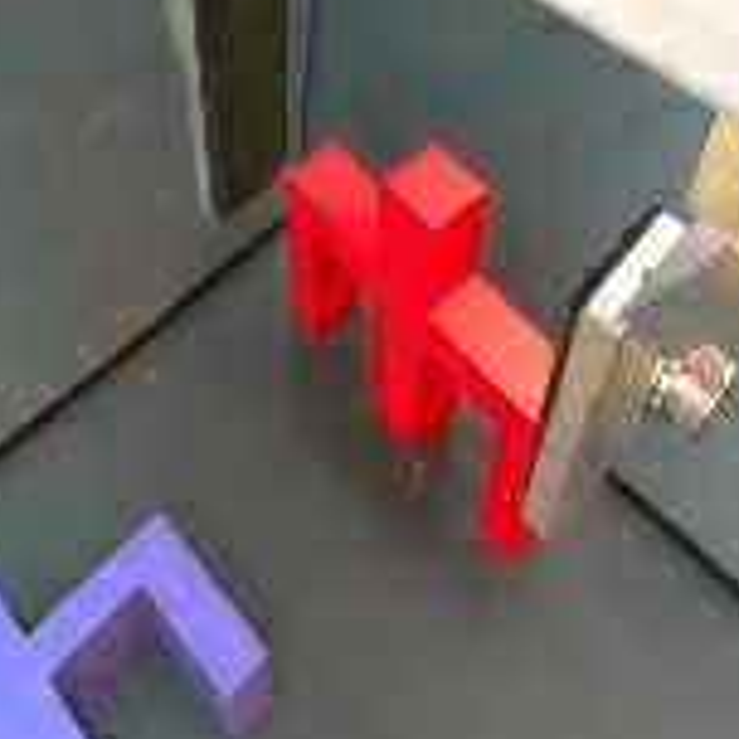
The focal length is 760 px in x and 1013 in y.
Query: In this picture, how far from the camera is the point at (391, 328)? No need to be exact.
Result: around 13 inches
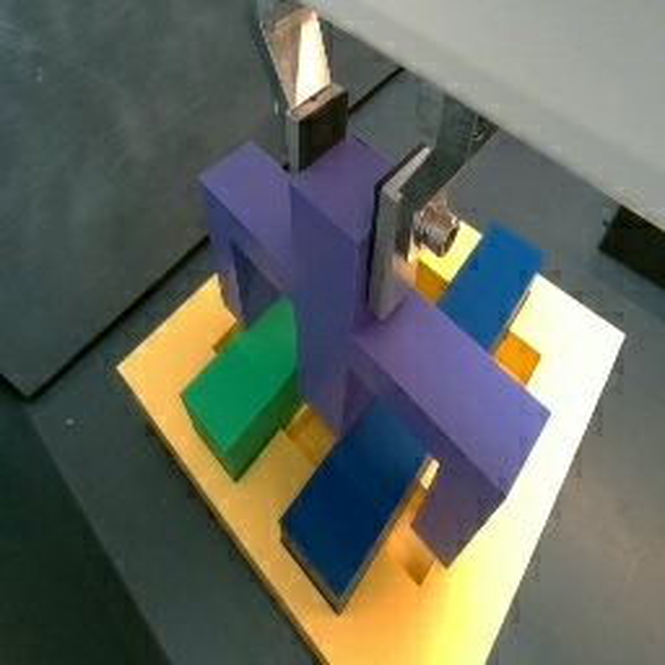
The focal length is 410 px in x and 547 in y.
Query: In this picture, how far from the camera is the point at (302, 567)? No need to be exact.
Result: around 8 inches
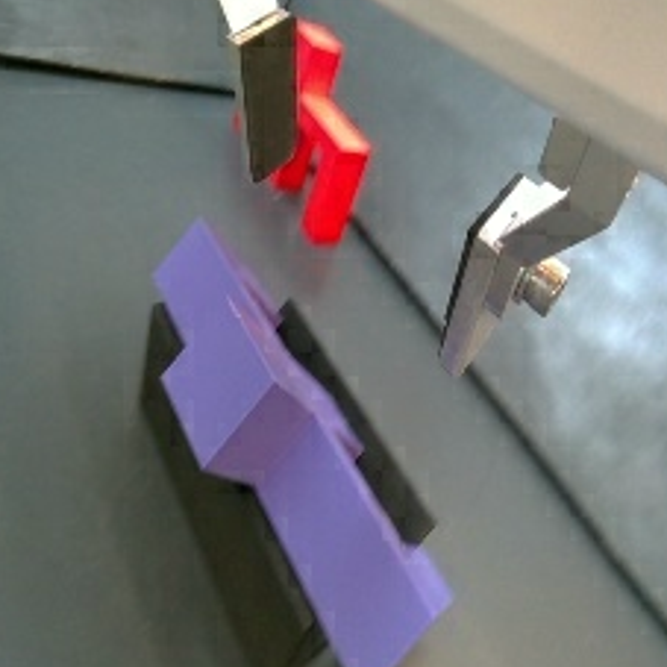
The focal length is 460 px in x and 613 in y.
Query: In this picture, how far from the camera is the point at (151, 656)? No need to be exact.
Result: around 7 inches
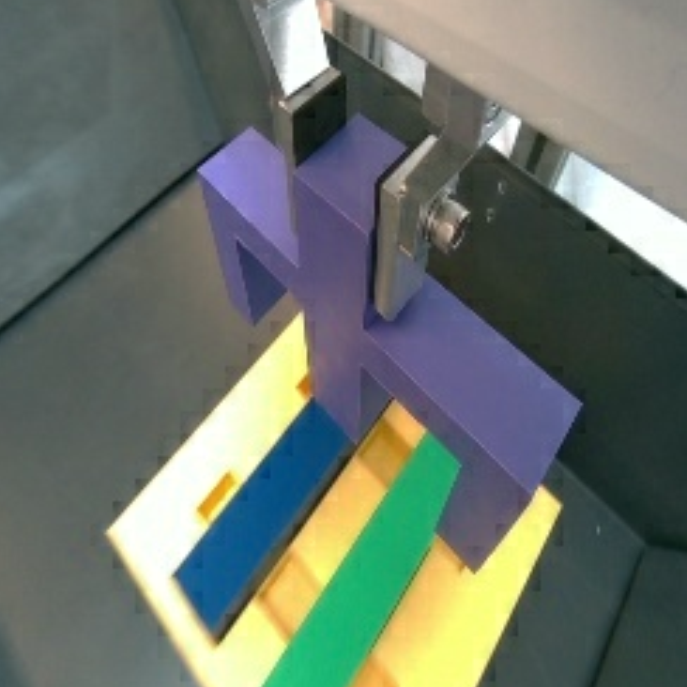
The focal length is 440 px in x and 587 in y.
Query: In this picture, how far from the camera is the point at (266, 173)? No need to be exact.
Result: around 7 inches
